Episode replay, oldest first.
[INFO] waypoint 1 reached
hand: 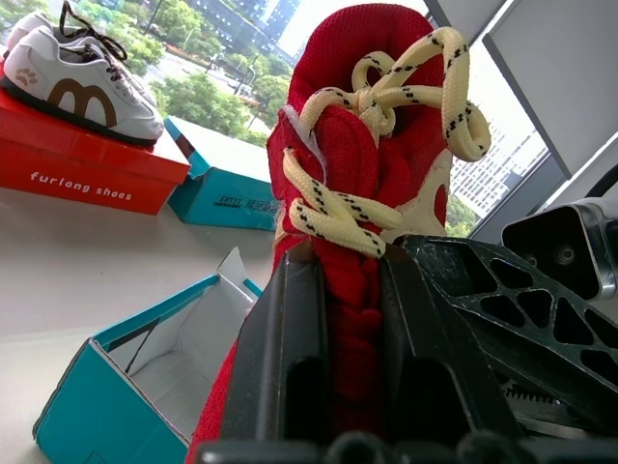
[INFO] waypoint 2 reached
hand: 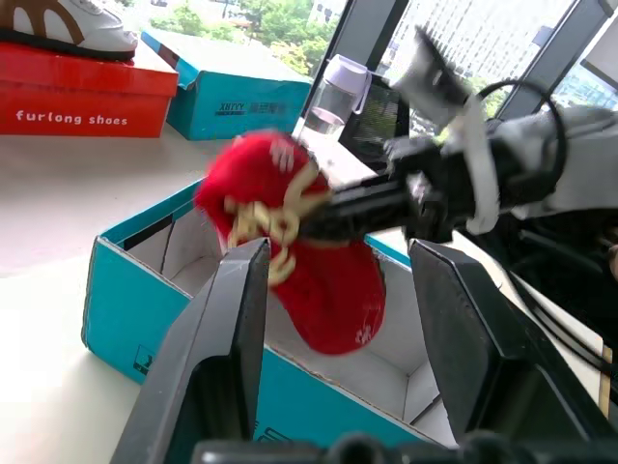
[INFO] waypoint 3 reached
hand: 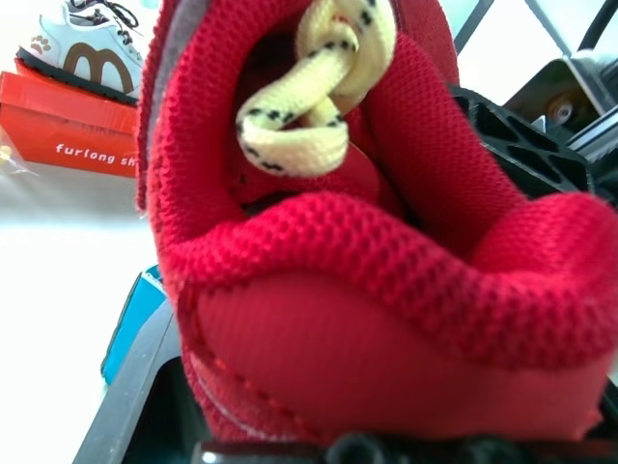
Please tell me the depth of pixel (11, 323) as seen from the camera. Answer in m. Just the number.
0.192
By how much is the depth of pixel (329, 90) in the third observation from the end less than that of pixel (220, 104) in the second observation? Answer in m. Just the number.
0.376
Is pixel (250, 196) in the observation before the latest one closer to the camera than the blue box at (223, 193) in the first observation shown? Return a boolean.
True
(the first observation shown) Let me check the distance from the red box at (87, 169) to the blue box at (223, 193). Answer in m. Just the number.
0.173
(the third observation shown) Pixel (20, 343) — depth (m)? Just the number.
0.187
